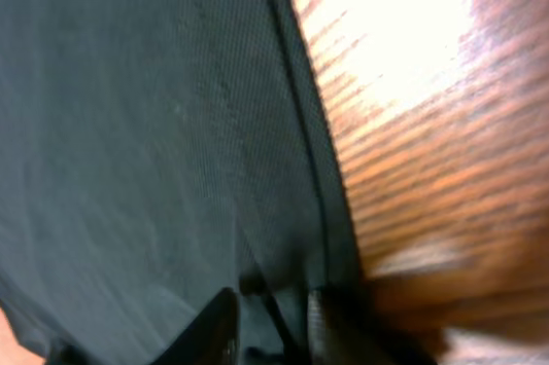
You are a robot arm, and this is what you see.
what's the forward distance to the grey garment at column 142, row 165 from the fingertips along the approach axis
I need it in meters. 0.037 m from the fingertips.
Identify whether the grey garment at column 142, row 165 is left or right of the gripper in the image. Pretty sure it's left.
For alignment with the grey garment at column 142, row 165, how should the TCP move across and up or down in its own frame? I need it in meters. It's 0.046 m to the left and 0.028 m up in the gripper's frame.
